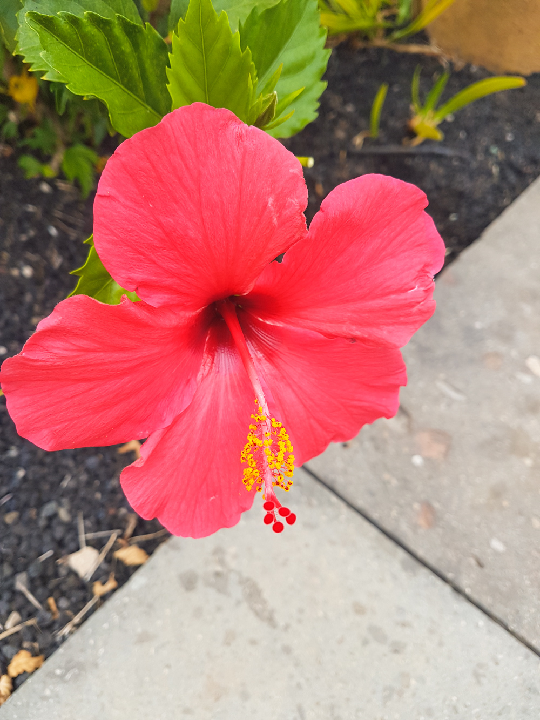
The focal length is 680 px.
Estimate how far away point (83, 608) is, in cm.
29.2
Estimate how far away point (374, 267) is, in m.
0.18
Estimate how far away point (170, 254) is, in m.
0.17
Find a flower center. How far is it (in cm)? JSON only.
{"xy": [263, 436], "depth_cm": 19.5}
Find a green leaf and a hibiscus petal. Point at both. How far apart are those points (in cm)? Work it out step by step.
Green leaf: at (109, 64), depth ~ 19.3 cm
Hibiscus petal: at (200, 453), depth ~ 20.3 cm
Gap in the image plane ~ 11.5 cm
Depth gap = 20.3 - 19.3 = 1.0 cm
Total distance = sqrt(gap in the image plane**2 + depth gap**2) = sqrt(11.5**2 + 1.0**2) = 11.5 cm
